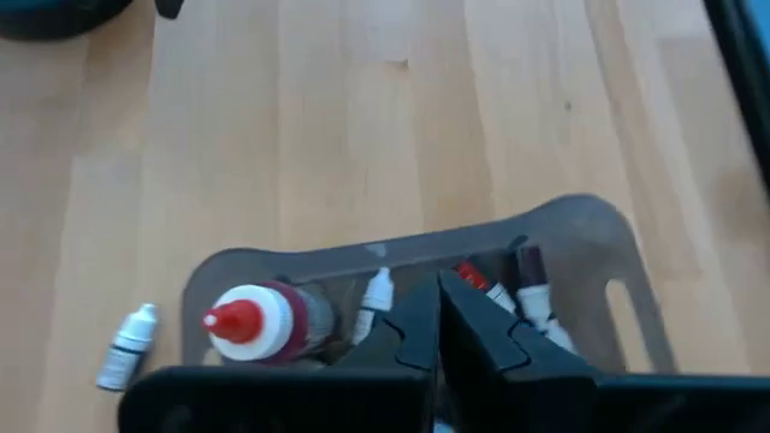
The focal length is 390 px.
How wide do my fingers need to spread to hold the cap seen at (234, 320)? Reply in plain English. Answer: To fit around the cap seen at (234, 320), the fingers should spread 1.9 cm.
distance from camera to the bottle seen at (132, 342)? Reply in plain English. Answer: The distance between the lens and the bottle seen at (132, 342) is 22.5 cm.
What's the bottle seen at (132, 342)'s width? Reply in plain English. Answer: The real width of the bottle seen at (132, 342) is roughly 1.9 cm.
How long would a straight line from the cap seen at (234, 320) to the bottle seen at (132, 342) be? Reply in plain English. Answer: As the crow flies, the cap seen at (234, 320) to the bottle seen at (132, 342) is 13.8 cm.
